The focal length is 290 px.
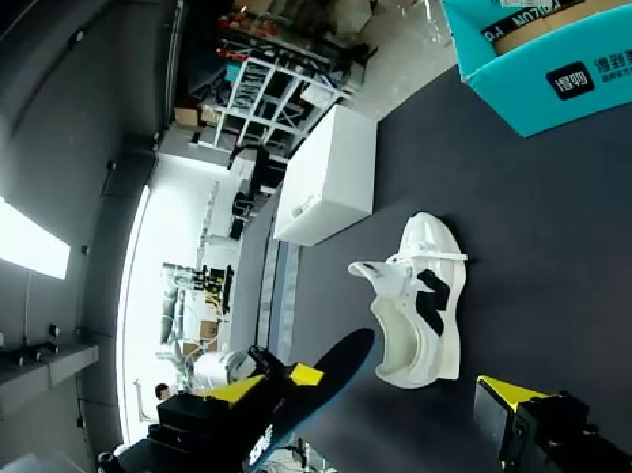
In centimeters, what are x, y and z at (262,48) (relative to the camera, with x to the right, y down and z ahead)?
(-73.1, -221.1, 280.0)

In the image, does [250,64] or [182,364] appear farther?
[250,64]

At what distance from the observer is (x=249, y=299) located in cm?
190.8

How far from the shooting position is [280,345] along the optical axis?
1.141 meters

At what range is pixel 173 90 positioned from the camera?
394.3 centimetres

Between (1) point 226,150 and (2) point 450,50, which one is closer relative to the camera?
(2) point 450,50

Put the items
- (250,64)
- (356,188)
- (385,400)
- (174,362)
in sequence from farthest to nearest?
(250,64), (174,362), (356,188), (385,400)

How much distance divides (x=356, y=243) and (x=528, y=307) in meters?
0.479

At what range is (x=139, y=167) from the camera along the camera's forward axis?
4.354 m

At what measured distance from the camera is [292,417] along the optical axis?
287 millimetres

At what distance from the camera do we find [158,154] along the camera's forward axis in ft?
14.918

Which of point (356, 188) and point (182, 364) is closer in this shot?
point (356, 188)

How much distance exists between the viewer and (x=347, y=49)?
3346 millimetres

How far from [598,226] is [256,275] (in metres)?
1.790

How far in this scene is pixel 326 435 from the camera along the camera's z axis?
2.146 feet

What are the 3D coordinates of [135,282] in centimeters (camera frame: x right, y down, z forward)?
(-304.4, 60.5, 402.0)

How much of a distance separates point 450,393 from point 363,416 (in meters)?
0.262

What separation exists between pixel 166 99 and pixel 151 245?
2.462 metres

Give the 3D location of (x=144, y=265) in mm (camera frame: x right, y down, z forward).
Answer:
(-2879, 360, 4128)

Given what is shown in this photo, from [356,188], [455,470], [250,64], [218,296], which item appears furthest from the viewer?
[218,296]

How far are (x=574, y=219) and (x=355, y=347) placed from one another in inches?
13.28

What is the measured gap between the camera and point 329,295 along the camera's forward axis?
0.807 metres

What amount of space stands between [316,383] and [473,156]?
44.4cm
